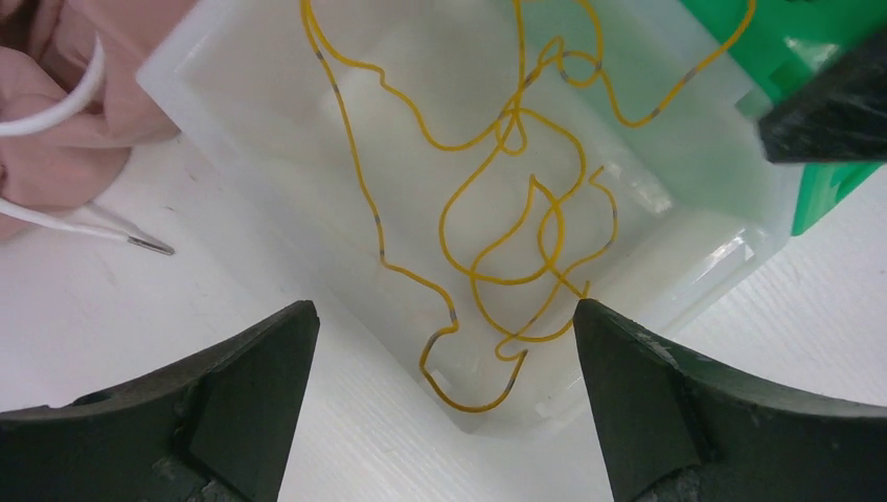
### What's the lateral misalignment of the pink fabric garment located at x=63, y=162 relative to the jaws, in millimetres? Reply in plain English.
The lateral move that lines the hand up with the pink fabric garment located at x=63, y=162 is 156 millimetres left.

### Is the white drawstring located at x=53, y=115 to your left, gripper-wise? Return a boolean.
True

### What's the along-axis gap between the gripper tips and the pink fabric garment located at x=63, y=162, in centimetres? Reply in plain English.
Along the tool axis, the pink fabric garment located at x=63, y=162 sits beyond the tool tip by 6.5 centimetres.

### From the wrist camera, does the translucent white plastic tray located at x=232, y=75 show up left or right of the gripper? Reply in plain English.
The translucent white plastic tray located at x=232, y=75 is positioned to the gripper's left.

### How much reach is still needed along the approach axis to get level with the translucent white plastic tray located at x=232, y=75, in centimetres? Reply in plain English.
Depth-wise, along the approach, the translucent white plastic tray located at x=232, y=75 lies in front of the fingers by 4.8 centimetres.

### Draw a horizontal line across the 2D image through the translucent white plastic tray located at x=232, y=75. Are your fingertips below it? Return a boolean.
True.

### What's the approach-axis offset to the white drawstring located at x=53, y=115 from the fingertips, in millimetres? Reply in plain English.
The remaining forward travel before the fingers are even with the white drawstring located at x=53, y=115 is 62 millimetres.

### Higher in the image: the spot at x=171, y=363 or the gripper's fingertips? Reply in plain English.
In the image, the gripper's fingertips appear higher than the spot at x=171, y=363.

